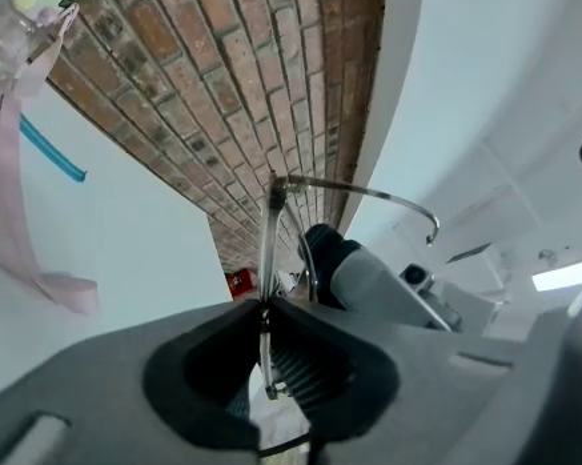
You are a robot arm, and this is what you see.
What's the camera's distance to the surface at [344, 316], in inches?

3.5 inches.

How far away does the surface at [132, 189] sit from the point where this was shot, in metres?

0.350 metres.

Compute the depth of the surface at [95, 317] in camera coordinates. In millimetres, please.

184 millimetres.

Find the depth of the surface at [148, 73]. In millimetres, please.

246 millimetres.

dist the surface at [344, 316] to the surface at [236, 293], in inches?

73.7 inches.

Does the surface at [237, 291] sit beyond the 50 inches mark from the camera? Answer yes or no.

Yes.

